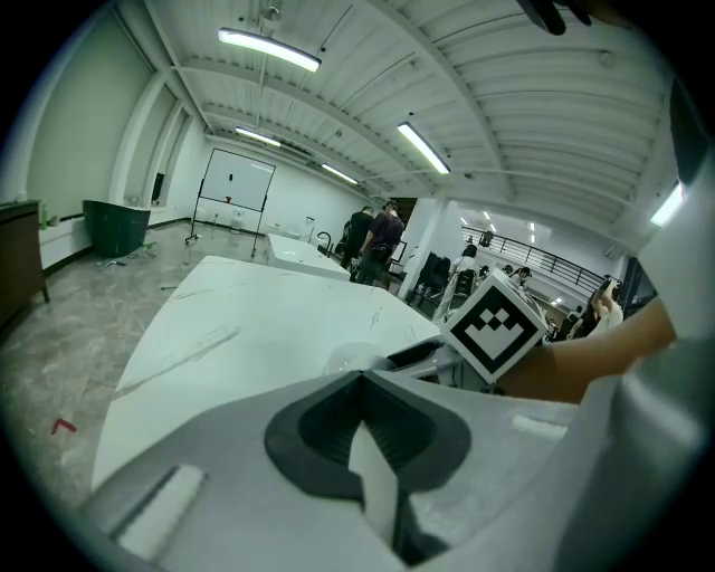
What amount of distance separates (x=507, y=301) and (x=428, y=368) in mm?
98

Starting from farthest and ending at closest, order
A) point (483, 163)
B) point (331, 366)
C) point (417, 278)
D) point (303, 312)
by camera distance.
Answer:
point (417, 278)
point (483, 163)
point (303, 312)
point (331, 366)

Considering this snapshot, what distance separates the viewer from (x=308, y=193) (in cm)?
463.1

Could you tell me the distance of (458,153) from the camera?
6.873 feet

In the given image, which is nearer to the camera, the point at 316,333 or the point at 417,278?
the point at 316,333

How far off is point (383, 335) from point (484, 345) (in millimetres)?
285

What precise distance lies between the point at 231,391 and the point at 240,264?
1.328 feet

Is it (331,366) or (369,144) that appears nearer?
(331,366)

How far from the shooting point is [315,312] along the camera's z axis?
0.37 meters

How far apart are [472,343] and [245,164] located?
12.248 ft

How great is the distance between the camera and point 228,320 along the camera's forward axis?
0.23m

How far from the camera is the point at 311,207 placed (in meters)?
4.82

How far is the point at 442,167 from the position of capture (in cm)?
224.3

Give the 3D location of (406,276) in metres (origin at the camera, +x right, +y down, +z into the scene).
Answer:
(1.155, -0.253, 4.065)

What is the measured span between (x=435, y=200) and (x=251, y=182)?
13.548 ft

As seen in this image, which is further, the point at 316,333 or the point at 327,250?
the point at 327,250

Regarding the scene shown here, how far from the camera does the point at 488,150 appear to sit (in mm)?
1478

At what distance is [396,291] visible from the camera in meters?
4.17

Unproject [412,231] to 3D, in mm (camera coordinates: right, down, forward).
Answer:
(1435, -1476, 4290)

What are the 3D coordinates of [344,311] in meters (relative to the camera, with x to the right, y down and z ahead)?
(-0.038, 0.064, 0.436)

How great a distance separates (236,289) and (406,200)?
18.340ft

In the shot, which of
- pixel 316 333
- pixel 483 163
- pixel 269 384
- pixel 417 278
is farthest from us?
pixel 417 278

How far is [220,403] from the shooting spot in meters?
0.12
